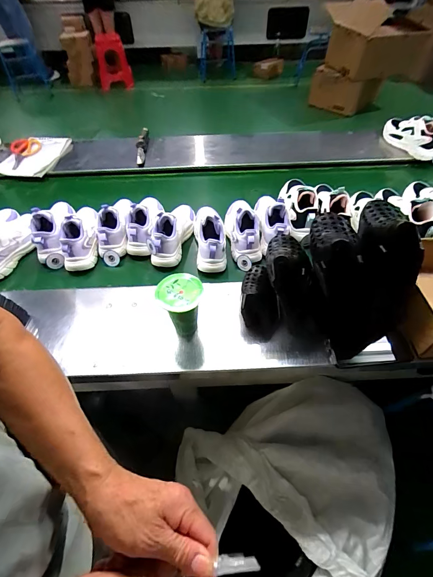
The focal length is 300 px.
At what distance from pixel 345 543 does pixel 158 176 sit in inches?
51.77

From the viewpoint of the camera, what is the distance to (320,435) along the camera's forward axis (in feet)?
3.079

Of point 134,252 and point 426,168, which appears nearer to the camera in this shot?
point 134,252

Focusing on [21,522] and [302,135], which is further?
[302,135]

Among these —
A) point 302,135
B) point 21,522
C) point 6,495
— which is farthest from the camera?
point 302,135

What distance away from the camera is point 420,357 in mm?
620

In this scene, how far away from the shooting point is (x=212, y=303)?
732 millimetres

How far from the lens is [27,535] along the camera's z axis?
0.267 metres

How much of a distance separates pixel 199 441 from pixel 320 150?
1163 millimetres

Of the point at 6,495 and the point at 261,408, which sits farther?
the point at 261,408

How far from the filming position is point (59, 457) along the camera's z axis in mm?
292

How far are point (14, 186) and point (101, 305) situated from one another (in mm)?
768

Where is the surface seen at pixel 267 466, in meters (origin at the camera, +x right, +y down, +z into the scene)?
(0.153, 0.536, 0.898)

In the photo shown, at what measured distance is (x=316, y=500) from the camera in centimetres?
87.9

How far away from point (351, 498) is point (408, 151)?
1173mm

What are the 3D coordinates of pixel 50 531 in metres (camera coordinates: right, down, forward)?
(-0.162, 0.236, 0.290)

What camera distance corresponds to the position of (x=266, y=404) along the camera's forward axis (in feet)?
3.332

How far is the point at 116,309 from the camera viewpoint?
74.5 cm

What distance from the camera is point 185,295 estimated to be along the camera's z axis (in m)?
0.581

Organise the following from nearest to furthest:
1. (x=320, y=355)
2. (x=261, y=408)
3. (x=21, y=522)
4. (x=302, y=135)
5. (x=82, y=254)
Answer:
(x=21, y=522) < (x=320, y=355) < (x=82, y=254) < (x=261, y=408) < (x=302, y=135)

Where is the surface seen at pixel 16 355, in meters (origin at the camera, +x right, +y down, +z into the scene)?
(-0.213, 0.071, 0.319)

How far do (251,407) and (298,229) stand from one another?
0.628 metres

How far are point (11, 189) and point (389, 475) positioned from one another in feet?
5.241
